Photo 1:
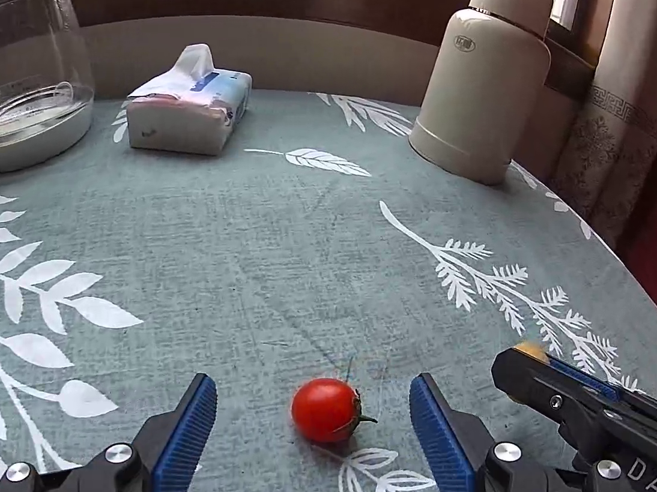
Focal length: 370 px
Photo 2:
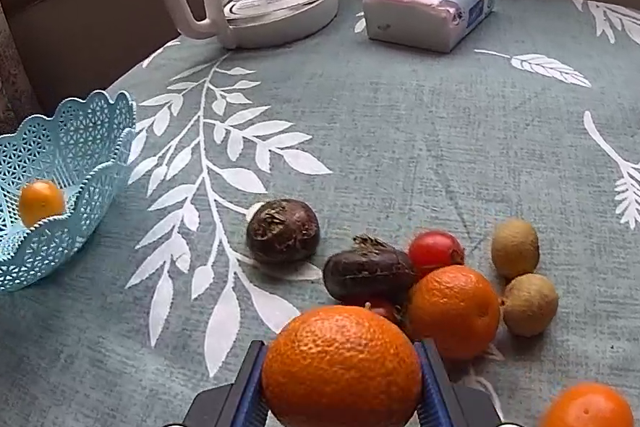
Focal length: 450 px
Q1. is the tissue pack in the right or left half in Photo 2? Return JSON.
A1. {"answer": "right"}

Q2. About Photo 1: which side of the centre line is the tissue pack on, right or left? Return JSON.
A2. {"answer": "left"}

